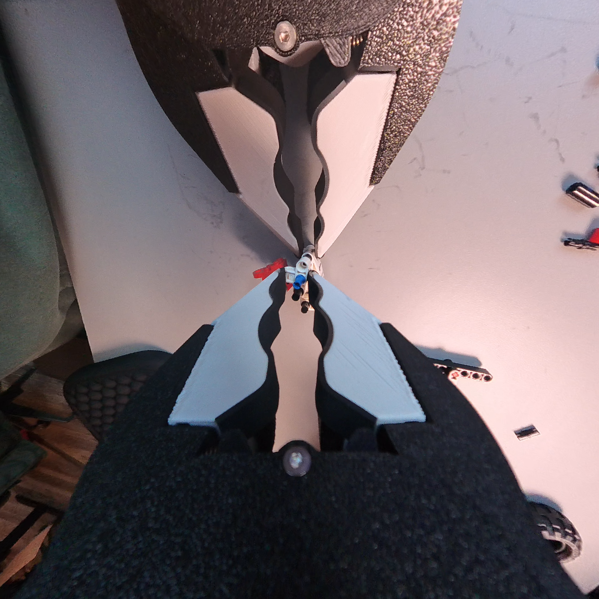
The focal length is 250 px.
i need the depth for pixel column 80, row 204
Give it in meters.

0.208 meters.

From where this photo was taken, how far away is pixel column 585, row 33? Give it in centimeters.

12.0 centimeters.

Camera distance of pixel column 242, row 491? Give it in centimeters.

4.7 centimeters.

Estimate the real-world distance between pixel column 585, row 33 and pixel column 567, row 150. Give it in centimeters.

5.0 centimeters.

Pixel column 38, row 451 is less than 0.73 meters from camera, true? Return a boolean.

False

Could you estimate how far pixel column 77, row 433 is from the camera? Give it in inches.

63.7 inches.

